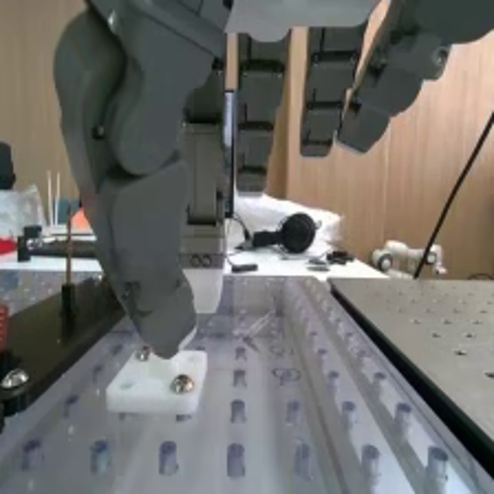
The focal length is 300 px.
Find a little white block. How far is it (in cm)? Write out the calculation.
Location: (131, 389)
Edge pixels: (114, 379), (202, 383)
Span in the image = sqrt((202 - 114)^2 + (383 - 379)^2) = 88 px
Actual span ≈ 4.0 cm
Depth = focal length * actual span / span in the image = 300 * 4.0 / 88 = 13.6 cm
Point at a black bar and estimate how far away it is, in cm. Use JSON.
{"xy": [82, 342], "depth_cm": 17.4}
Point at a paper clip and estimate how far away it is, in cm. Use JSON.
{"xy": [285, 376], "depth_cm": 16.1}
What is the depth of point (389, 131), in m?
2.575
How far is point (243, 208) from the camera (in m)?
1.053
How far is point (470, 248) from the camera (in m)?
2.771
